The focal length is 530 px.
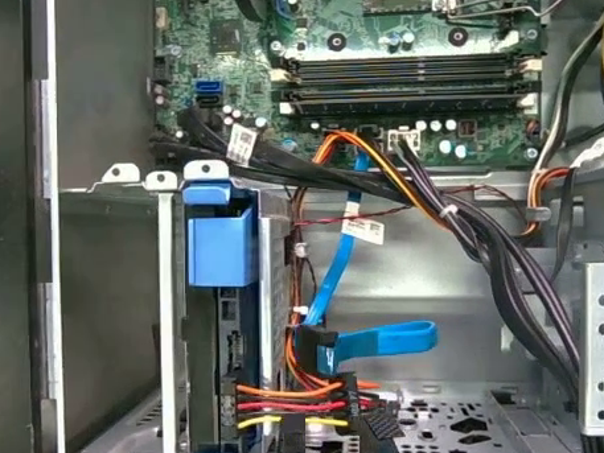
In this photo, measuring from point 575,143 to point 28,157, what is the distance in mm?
303

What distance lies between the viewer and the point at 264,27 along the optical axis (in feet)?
1.12

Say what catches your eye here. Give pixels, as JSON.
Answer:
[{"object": "blue data cable", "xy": [378, 338]}]

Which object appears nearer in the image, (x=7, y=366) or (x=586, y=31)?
(x=7, y=366)

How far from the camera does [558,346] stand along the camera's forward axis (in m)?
0.23

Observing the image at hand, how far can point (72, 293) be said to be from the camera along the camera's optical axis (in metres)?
0.24

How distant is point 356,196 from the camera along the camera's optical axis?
0.966ft

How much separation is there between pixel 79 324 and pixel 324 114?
18.7 centimetres

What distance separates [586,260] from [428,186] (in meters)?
0.09

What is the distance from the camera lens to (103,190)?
0.21 metres

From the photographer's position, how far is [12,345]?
0.634 feet

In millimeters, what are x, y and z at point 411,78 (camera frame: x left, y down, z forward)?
(-67, -91, 323)

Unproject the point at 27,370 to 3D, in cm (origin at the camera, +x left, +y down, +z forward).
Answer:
(10.2, 5.4, 19.3)

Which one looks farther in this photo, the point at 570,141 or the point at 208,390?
the point at 570,141

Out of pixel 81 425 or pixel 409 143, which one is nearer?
pixel 81 425

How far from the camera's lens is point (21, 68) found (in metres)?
0.19

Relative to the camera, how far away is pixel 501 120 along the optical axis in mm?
325

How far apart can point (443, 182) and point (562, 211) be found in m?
0.09
